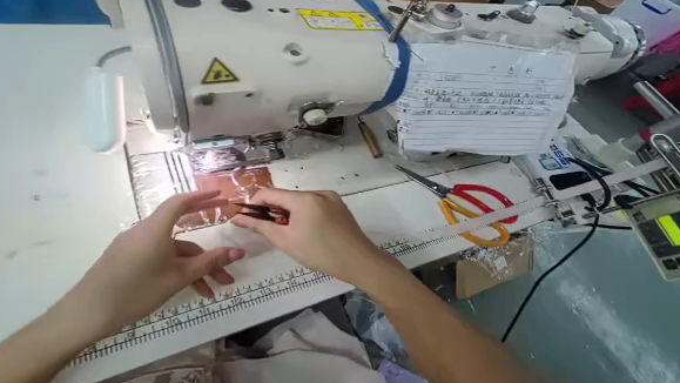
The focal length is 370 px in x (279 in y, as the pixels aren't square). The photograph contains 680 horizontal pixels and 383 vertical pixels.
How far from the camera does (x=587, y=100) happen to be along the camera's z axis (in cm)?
237.3

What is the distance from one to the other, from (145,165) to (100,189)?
50mm

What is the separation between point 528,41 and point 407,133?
0.469 ft

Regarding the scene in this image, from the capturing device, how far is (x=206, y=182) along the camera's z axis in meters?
0.403

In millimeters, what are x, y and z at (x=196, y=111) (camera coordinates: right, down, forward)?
(-86, -63, 214)

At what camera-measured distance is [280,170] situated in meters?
0.434

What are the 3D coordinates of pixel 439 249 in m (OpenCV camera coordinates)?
(0.109, 0.082, 0.425)

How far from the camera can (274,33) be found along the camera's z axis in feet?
0.674

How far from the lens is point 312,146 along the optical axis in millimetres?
460

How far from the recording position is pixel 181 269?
0.269m

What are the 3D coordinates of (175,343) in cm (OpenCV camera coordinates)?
(-13.0, 15.6, 32.7)

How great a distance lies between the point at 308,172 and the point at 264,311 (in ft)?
0.626

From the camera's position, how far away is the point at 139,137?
0.404m

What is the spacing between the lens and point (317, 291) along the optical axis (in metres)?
0.381

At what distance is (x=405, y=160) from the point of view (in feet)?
1.578

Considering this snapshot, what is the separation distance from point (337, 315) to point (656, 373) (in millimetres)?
1415

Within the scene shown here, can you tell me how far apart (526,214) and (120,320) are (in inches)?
17.48
